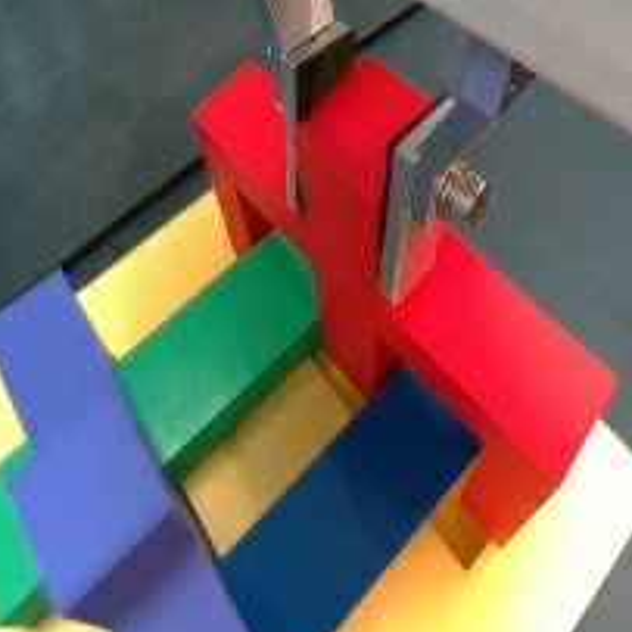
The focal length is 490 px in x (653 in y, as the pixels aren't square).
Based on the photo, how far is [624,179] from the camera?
0.338 meters

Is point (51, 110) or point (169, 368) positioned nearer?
point (169, 368)

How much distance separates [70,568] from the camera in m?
0.120

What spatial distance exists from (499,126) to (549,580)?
0.865 feet

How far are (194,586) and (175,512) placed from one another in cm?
2.7

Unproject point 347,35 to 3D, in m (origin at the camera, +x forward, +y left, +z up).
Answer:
(0.137, -0.009, 0.059)

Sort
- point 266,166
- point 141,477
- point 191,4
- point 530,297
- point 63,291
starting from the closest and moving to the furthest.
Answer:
point 141,477
point 266,166
point 63,291
point 530,297
point 191,4

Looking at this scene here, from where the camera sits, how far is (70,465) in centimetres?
13.2

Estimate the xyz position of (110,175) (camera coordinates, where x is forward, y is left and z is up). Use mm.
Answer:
(330, 138, 71)

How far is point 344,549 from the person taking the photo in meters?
0.162

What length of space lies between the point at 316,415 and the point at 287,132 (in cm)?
10.3

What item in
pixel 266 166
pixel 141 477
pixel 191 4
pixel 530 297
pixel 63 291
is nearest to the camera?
pixel 141 477

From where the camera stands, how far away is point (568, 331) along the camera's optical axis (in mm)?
290

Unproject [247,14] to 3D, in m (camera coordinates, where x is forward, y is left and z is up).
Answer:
(0.361, 0.050, 0.167)

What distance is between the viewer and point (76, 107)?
31.7 cm

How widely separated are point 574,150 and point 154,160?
0.992ft

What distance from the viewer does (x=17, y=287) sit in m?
0.311

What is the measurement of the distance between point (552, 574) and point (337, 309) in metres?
0.113

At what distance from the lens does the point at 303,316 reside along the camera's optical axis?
8.08 inches

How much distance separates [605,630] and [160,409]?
216 mm

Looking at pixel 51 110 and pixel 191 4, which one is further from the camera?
pixel 191 4

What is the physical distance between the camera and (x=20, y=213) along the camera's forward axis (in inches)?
12.11

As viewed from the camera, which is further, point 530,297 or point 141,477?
point 530,297
